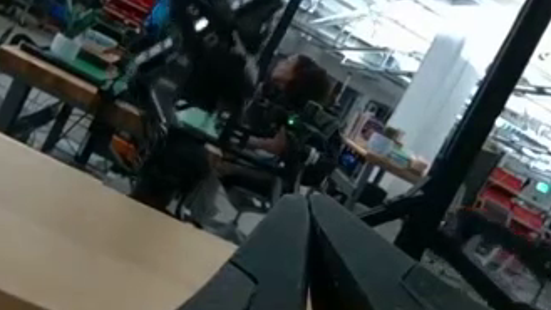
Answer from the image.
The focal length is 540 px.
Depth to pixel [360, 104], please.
Approximately 16.9ft.
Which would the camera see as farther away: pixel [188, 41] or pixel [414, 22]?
Pixel [414, 22].
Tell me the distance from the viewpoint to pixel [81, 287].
Approximately 0.9ft.
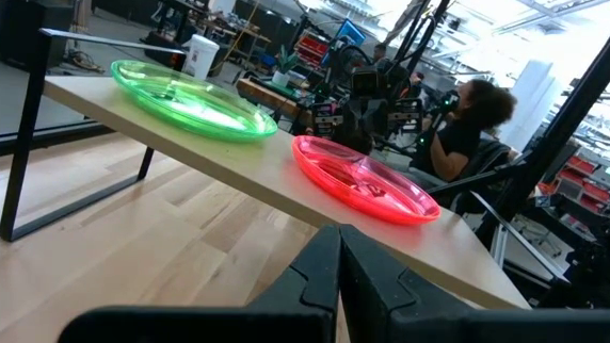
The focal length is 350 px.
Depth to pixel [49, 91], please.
Approximately 0.8ft.
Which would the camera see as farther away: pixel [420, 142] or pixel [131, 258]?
Pixel [420, 142].
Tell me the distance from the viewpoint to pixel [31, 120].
Approximately 0.9ft.
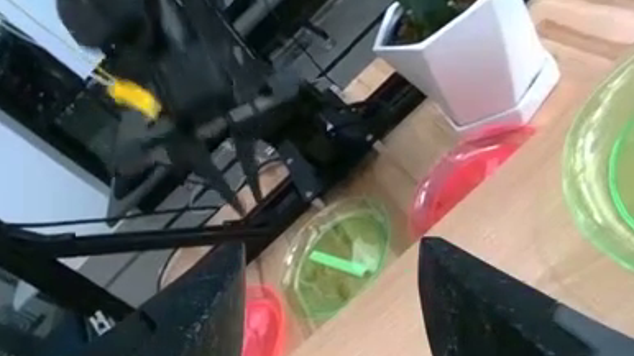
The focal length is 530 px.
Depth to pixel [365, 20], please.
Approximately 10.1ft.
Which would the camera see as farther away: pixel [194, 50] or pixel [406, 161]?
Pixel [406, 161].
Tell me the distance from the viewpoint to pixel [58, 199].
Approximately 11.1ft.
